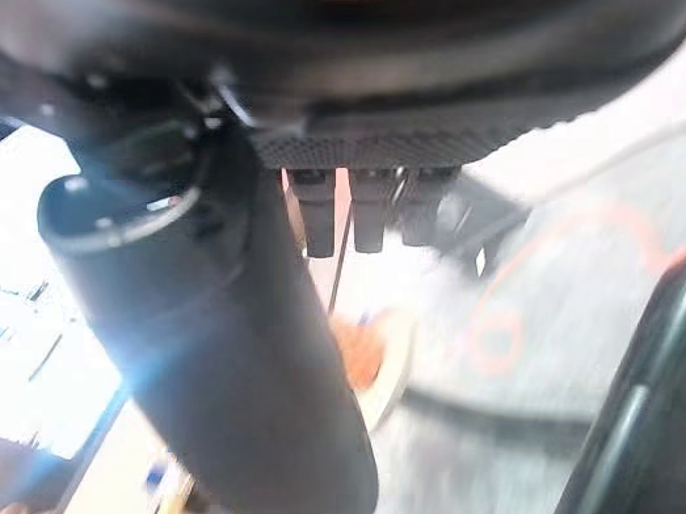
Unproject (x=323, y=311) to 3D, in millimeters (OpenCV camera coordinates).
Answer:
(-4, 10, 72)

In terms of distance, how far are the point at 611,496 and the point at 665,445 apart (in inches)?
1.67

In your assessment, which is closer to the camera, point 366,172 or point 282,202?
point 282,202

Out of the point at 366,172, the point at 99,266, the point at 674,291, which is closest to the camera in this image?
the point at 99,266

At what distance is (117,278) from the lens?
0.154 ft

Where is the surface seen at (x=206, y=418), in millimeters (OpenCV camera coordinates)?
(-21, 25, 59)

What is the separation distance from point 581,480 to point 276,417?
0.267 metres

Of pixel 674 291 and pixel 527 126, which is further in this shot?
pixel 674 291

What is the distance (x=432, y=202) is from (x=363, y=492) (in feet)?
0.264

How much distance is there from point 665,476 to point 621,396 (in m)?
0.049

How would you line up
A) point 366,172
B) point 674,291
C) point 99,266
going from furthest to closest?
point 674,291, point 366,172, point 99,266

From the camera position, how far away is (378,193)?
118 mm

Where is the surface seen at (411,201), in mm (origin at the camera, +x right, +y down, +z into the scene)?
(21, -17, 120)

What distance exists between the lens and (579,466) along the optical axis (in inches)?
9.92

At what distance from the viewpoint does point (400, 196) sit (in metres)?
0.121

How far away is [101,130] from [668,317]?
30.5 cm

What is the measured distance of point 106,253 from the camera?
1.81 inches

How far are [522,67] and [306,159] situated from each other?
3.8 centimetres

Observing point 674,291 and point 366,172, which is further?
point 674,291

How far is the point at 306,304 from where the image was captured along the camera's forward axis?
0.064 meters

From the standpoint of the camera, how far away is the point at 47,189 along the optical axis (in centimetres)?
5.1

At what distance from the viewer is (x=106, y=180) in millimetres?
49

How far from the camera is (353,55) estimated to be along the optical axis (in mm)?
48
